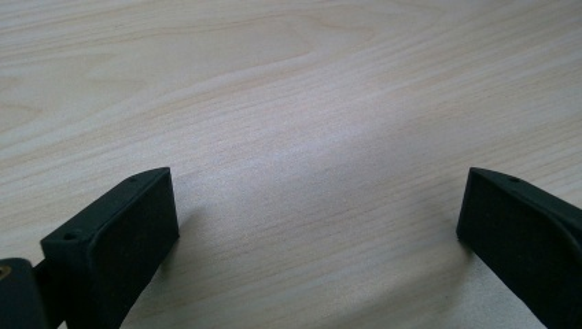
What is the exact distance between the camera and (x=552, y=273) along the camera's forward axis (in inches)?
2.45

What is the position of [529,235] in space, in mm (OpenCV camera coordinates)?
(54, 16, 67)

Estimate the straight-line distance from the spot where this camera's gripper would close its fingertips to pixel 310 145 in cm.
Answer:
1.4

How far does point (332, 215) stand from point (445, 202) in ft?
0.133

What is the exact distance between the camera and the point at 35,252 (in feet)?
0.316

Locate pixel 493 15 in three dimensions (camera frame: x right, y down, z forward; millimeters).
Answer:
(100, -73, 145)

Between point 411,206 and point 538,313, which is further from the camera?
point 411,206

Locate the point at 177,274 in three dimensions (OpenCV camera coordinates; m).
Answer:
(-0.035, 0.035, 0.094)

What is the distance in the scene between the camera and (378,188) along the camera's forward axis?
0.351 ft

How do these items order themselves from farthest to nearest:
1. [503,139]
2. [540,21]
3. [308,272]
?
[540,21] → [503,139] → [308,272]

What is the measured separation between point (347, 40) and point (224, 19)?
6.0 cm

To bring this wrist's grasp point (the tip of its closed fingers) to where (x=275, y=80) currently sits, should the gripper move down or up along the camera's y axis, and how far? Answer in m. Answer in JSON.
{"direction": "up", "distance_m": 0.043}

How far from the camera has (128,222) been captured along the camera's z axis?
65mm

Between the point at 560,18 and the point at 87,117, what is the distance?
0.729 ft

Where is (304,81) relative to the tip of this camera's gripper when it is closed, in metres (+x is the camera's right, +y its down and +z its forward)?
(-0.005, -0.042, 0.014)

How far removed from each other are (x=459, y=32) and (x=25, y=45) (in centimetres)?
20.3

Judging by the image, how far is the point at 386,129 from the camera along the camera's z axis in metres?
0.117

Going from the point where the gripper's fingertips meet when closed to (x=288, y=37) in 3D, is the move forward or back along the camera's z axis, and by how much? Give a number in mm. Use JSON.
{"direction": "forward", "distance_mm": 24}

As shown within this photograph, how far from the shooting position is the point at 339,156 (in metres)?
0.112

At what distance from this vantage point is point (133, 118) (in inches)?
4.69

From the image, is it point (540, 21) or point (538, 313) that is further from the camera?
point (540, 21)

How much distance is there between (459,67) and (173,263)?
0.456 feet

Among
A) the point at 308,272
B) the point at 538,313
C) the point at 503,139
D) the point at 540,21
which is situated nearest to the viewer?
the point at 538,313

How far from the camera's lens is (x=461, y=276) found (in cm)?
9.4

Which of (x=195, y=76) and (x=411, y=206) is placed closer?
(x=411, y=206)

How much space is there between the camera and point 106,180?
0.107 meters

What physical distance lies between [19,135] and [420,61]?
0.168 m
